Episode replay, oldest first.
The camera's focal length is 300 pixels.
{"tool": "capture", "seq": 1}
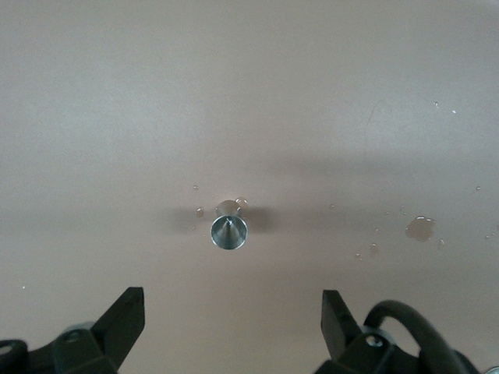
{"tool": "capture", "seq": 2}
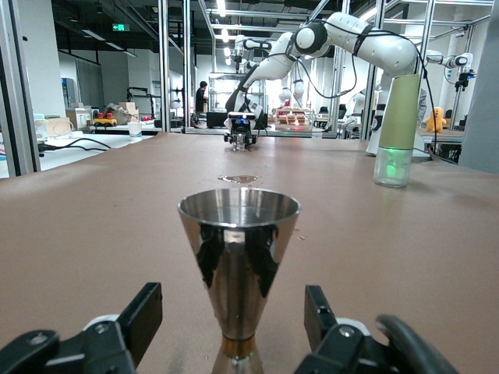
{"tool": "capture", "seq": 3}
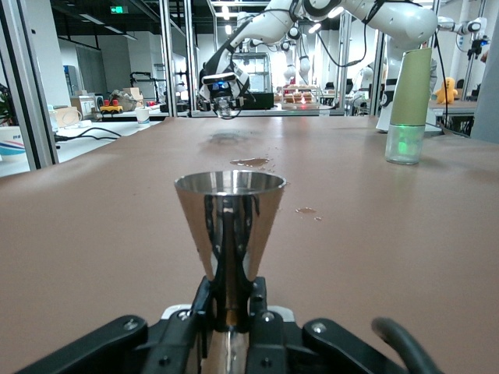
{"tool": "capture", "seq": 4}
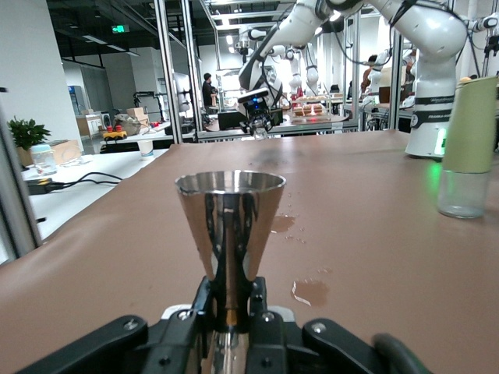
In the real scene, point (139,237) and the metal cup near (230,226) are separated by 498 mm, point to point.
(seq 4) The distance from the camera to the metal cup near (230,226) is 110 mm.
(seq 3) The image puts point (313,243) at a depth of 329 mm.
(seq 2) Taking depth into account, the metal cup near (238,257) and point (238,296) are 20 mm apart.
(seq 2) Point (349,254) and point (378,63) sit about 921 mm from each other.
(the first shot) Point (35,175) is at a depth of 474 mm.
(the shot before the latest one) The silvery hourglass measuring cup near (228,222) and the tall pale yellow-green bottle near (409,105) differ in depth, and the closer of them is the silvery hourglass measuring cup.
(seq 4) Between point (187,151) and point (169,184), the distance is 545 mm.
